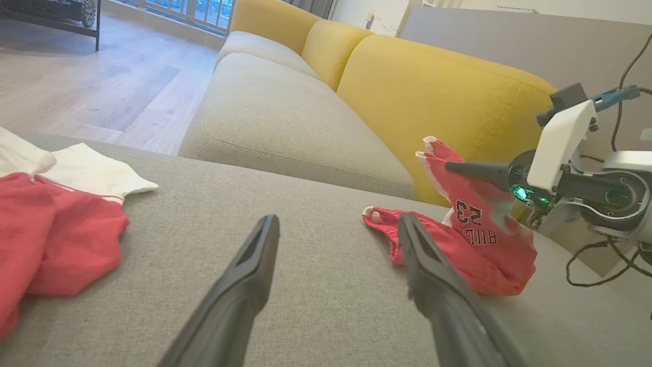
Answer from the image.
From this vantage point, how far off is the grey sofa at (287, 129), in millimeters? Estimated at 700 millimeters.
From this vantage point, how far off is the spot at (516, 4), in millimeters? Estimated at 1336 millimeters.
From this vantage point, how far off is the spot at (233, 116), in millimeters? Estimated at 677 millimeters.
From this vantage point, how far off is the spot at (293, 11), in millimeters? Estimated at 2576 millimeters.
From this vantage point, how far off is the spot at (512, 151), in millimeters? Estimated at 698 millimeters.
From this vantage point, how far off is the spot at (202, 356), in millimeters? Estimated at 59 millimeters.
